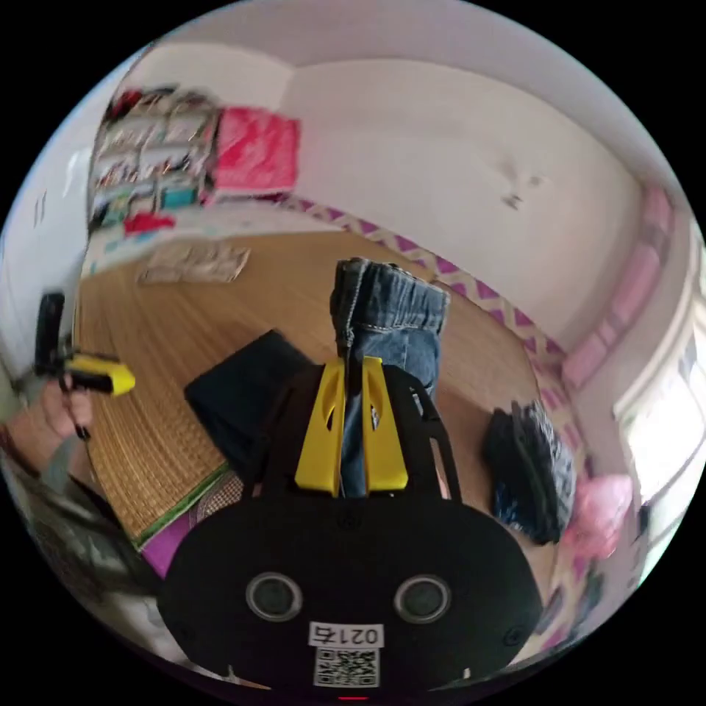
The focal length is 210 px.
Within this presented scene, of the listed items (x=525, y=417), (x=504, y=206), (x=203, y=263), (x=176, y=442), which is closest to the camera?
(x=176, y=442)

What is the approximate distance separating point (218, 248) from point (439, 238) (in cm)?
171.7

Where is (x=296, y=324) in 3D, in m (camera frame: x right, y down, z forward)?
(-0.192, -0.114, 0.641)

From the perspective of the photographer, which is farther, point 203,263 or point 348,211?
point 348,211

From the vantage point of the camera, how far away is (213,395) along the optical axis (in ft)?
1.248

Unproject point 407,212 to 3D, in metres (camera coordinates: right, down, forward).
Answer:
(0.468, -1.367, 1.618)

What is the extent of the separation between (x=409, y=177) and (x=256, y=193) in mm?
1653

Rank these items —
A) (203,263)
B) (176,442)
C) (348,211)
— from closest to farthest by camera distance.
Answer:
(176,442) → (203,263) → (348,211)

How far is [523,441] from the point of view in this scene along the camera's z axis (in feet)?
1.390

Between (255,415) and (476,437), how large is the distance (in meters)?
0.629

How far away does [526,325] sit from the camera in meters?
1.526

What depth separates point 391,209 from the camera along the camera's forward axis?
5.470 ft

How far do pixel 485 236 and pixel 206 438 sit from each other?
6.975 feet

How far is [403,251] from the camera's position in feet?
5.999

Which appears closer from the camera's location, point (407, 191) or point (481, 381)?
point (481, 381)

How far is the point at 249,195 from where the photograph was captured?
172.8 cm

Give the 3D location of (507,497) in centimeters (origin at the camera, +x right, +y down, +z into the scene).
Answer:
(39.6, 35.8, 39.9)

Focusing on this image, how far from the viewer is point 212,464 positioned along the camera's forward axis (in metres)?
0.310

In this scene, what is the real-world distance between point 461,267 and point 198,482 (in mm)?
2109

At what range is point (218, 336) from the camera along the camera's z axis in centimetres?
50.2

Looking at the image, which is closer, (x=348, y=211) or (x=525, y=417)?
(x=525, y=417)

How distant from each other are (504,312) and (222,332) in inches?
80.97

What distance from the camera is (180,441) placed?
305 millimetres
